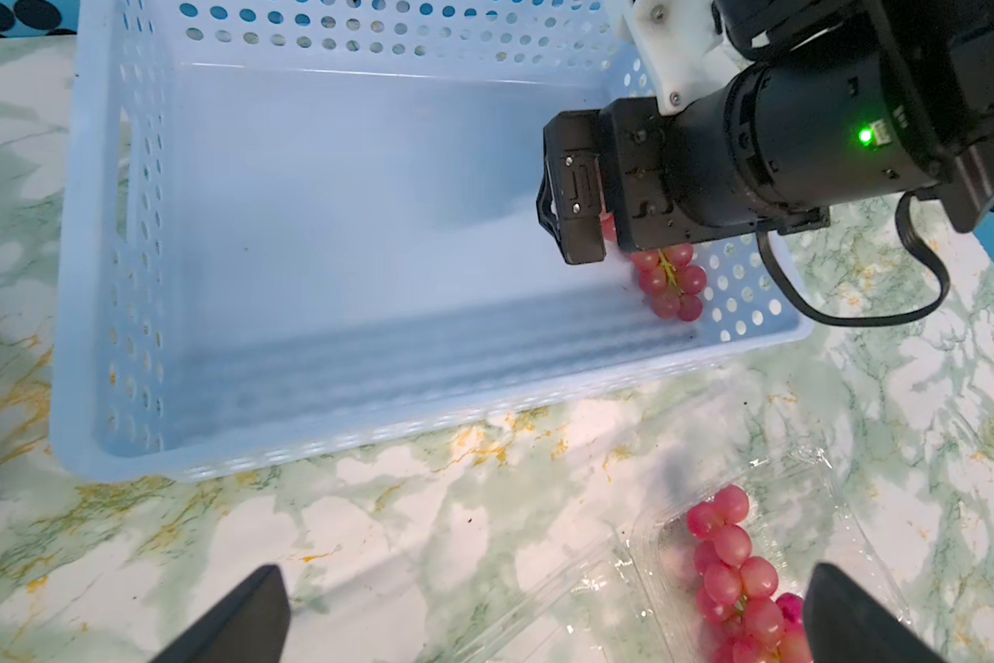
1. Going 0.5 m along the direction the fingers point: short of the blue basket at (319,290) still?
No.
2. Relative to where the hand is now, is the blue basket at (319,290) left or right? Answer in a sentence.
The blue basket at (319,290) lies to the gripper's left.
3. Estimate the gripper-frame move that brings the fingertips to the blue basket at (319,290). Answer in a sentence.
In the gripper's frame, the offset from the fingertips to the blue basket at (319,290) is 0.121 m to the left, 0.045 m down and 0.203 m forward.
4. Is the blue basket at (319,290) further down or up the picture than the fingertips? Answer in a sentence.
In the picture, the blue basket at (319,290) appears further up.
